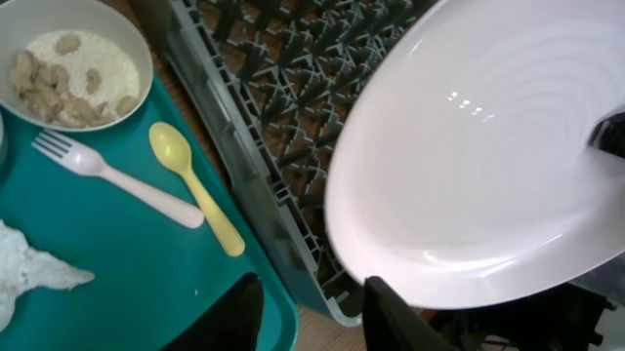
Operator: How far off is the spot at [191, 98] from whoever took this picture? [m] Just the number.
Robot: 0.312
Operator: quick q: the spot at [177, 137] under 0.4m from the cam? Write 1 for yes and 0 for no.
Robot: 1
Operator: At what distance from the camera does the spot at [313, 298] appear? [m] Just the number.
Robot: 0.303
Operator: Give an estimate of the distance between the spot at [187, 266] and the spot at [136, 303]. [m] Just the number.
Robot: 0.054
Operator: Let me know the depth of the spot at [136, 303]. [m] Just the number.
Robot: 0.300
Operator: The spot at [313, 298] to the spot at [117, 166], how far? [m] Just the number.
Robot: 0.229
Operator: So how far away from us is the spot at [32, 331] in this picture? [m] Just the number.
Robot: 0.266
